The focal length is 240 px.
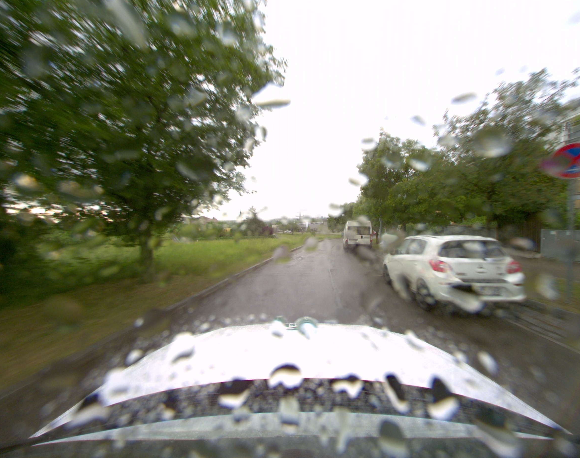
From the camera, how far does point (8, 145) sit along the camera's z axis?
334 centimetres

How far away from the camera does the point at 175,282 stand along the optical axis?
6707mm

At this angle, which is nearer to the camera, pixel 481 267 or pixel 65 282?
pixel 481 267

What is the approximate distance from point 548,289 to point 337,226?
58.2 metres

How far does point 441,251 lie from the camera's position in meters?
4.44

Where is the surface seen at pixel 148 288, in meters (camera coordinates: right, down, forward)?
(-3.58, 1.50, 6.15)

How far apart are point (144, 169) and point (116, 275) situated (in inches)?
139

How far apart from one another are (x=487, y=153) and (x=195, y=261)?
32.1 ft

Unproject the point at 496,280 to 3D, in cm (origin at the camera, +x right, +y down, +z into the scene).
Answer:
(357, 88, 411)

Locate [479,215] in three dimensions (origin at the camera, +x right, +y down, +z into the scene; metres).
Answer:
(15.08, -1.01, 18.98)

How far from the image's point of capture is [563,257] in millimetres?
9722

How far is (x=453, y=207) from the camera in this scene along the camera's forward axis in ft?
37.3

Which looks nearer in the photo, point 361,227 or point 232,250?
point 232,250

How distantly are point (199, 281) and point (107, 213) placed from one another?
3.02 meters

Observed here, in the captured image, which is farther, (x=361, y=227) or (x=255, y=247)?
(x=361, y=227)

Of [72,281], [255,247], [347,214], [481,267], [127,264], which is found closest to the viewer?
[481,267]

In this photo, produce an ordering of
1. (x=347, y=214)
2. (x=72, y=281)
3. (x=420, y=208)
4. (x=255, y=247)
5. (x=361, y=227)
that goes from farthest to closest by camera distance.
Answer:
(x=347, y=214) → (x=361, y=227) → (x=255, y=247) → (x=420, y=208) → (x=72, y=281)

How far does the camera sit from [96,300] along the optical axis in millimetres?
5179

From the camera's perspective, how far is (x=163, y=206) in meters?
6.60

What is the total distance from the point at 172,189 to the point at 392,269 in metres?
6.22

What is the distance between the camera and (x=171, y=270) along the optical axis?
8300 mm

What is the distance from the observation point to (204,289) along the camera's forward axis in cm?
627

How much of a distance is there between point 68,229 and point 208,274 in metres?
3.93
